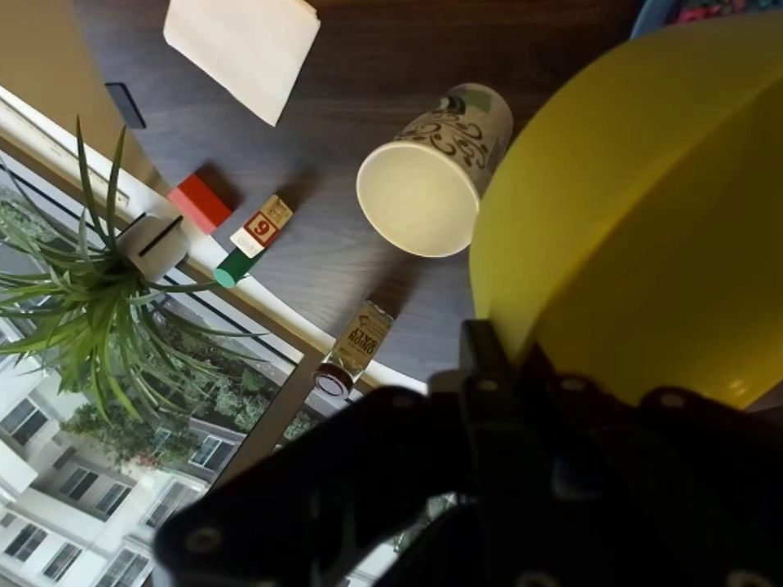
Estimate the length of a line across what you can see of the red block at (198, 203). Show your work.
Actual size ≈ 5.9 cm
Opposite edges: (180, 184), (219, 225)
Size in pixels = √((219 - 180)² + (225 - 184)²) = 57 px
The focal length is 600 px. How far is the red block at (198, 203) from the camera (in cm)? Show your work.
Distance = focal length × actual size / size in pixels = 600 × 5.9 / 57 = 62.1 cm
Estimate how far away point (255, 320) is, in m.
1.13
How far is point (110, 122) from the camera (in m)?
1.06
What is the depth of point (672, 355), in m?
0.23
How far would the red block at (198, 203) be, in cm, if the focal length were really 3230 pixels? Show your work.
Distance = focal length × actual size / size in pixels = 3230 × 5.9 / 57 = 334.3 cm
